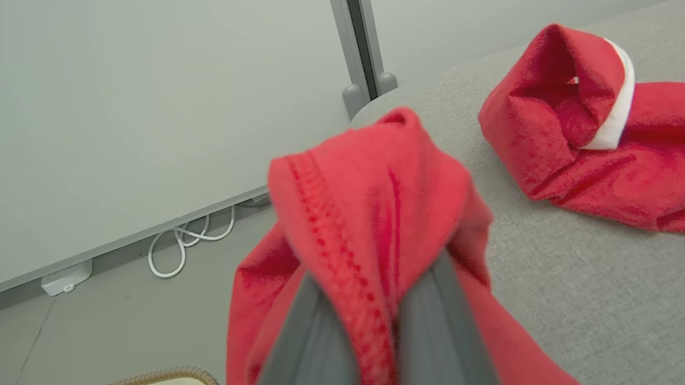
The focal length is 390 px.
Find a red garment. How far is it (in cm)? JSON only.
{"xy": [668, 156], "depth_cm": 25.3}
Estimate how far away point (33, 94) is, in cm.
62.7
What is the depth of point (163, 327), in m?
0.70
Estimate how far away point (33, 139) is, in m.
0.66
